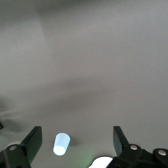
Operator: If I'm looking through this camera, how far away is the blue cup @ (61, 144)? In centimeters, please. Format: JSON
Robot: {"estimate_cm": 63.5}
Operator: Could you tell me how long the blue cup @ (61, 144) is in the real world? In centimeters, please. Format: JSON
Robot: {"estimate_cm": 10.6}
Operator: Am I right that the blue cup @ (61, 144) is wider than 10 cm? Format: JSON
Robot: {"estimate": false}
